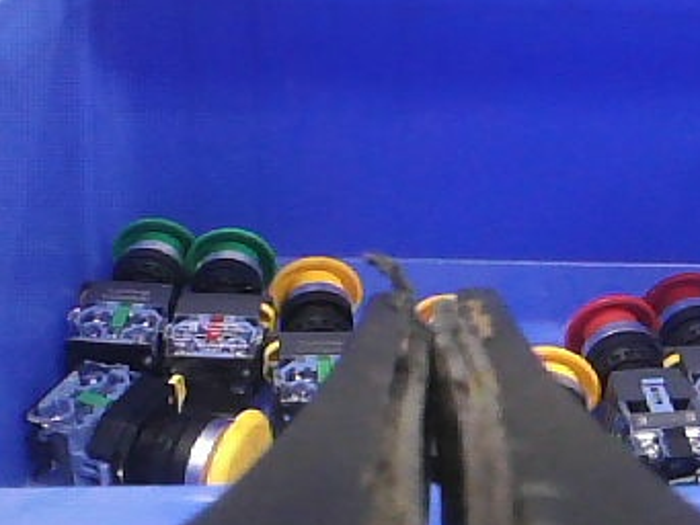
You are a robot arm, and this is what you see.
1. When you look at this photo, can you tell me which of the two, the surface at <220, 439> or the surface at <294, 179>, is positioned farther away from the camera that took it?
the surface at <294, 179>
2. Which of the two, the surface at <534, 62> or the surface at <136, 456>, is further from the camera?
the surface at <534, 62>
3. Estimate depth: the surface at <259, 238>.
roughly 43.6 centimetres
